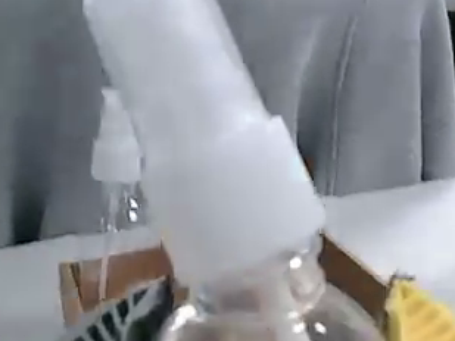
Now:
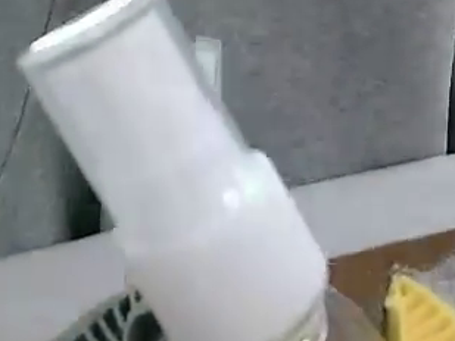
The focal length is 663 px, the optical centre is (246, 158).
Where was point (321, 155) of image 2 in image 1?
hidden
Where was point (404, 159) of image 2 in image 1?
hidden
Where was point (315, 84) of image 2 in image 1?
hidden
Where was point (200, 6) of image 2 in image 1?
hidden
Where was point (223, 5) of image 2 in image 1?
hidden
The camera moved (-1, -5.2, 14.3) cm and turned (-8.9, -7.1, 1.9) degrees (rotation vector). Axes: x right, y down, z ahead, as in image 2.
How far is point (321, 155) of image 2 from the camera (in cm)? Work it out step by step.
Match in image 1: hidden, so can't triangulate
Depth ≈ 38.2 cm
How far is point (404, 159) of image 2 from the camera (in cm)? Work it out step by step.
Match in image 1: hidden, so can't triangulate
Depth ≈ 40.4 cm
